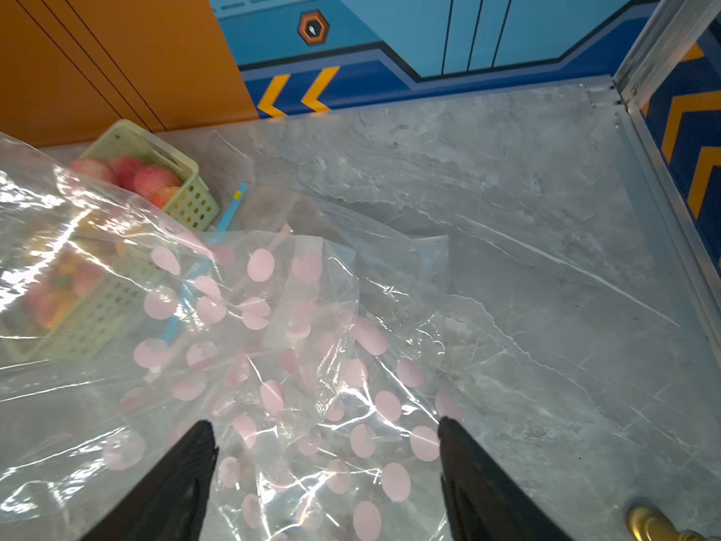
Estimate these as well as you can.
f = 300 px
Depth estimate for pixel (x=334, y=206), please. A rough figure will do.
43 cm
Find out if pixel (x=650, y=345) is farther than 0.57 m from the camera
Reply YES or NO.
NO
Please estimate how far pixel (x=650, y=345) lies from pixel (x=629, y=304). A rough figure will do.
4 cm
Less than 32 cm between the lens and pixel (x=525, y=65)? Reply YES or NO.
NO
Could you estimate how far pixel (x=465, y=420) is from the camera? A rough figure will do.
32 cm
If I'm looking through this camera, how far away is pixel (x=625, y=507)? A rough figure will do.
29 cm
